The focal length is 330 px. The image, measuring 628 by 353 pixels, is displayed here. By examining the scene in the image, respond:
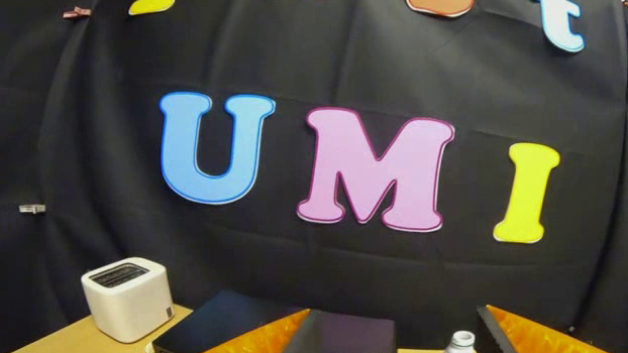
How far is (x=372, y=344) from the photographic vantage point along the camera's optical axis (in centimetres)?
42.7

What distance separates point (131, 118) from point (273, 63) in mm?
450

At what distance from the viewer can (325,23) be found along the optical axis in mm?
781

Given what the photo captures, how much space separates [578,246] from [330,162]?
30.68 inches

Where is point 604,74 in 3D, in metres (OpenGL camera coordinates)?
(0.888, 0.389, -0.697)

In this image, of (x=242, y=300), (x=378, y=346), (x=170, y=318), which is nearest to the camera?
(x=378, y=346)

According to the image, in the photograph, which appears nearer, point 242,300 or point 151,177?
point 242,300

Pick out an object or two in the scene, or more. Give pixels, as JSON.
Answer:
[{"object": "white slot toaster", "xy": [127, 299]}]

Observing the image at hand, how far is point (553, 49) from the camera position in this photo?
72.3 cm

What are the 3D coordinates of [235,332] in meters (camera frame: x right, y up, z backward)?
(-0.133, -0.261, -0.438)

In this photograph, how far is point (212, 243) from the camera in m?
0.84

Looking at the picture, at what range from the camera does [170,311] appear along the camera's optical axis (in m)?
0.72

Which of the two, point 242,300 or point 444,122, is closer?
point 242,300

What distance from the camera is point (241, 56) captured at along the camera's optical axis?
0.81m

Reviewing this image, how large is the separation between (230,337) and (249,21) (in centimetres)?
82.7

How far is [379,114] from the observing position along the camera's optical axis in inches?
30.80

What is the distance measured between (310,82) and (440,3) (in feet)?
1.48

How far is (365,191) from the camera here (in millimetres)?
791
